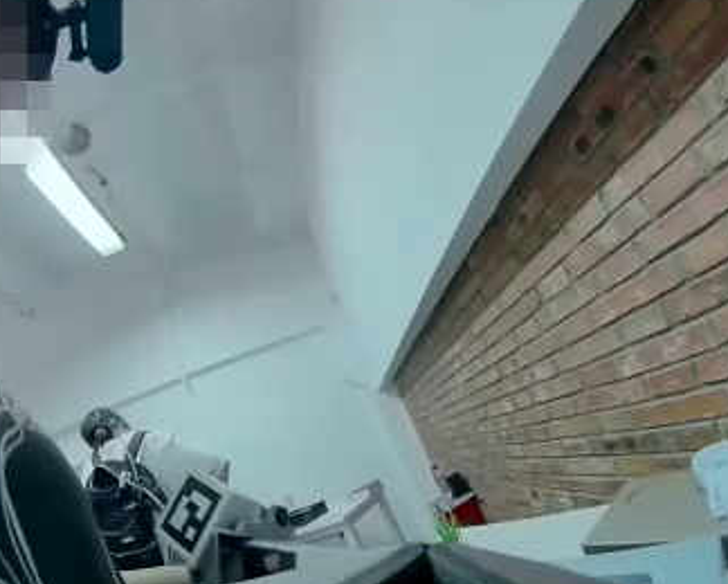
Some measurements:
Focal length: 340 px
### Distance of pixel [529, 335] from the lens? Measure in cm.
Close to 84.0 cm.

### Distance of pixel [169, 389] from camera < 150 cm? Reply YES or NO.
NO

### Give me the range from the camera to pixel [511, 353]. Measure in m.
Somewhere near 0.944 m.

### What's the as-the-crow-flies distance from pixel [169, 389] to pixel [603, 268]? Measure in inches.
It comes to 118.9 in.

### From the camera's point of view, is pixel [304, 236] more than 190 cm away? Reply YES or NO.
YES

